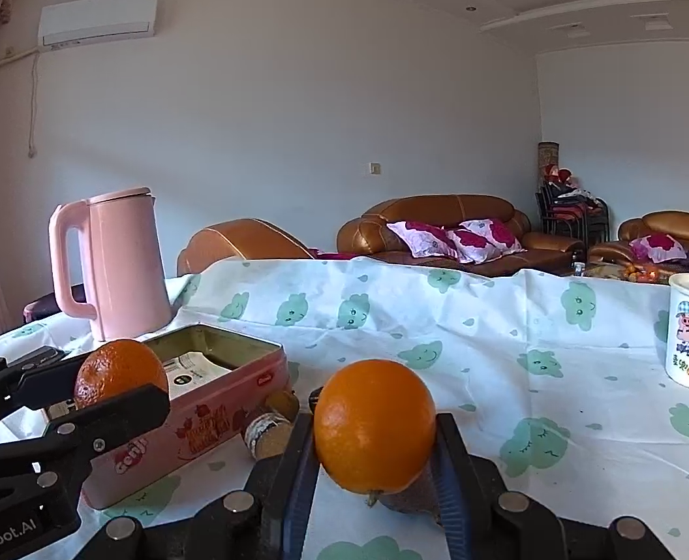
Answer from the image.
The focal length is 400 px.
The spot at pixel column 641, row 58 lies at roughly 296 cm from the camera.
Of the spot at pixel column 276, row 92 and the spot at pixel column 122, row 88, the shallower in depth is the spot at pixel column 122, row 88.
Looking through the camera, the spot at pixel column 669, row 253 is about 255 cm away.
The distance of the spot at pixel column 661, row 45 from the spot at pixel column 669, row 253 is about 243 cm.
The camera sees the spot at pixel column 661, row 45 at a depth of 271 cm.
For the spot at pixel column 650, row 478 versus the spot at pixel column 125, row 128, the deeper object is the spot at pixel column 125, row 128.
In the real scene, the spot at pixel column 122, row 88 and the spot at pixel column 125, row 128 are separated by 29 cm, point to point.
